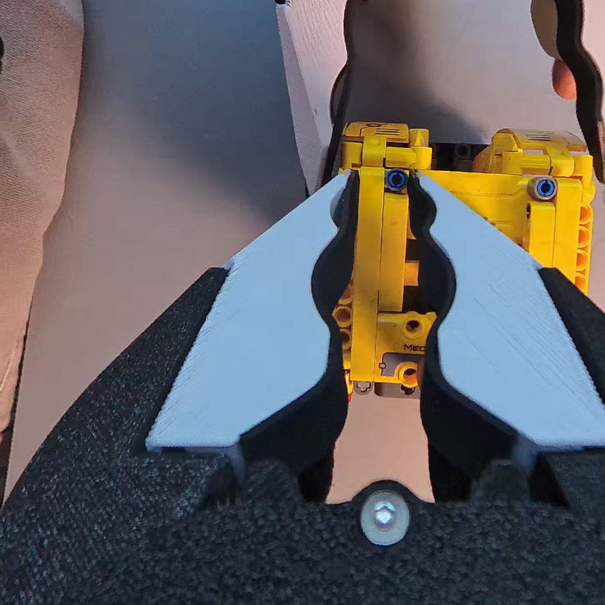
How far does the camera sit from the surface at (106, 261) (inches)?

Approximately 10.5 in

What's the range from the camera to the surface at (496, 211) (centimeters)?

Approximately 14.2 cm

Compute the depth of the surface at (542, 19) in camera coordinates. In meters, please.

Approximately 0.147 m

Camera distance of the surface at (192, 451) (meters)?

Approximately 0.071 m

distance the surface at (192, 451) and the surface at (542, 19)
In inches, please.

Approximately 7.2 in

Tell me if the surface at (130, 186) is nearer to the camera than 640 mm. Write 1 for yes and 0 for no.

1

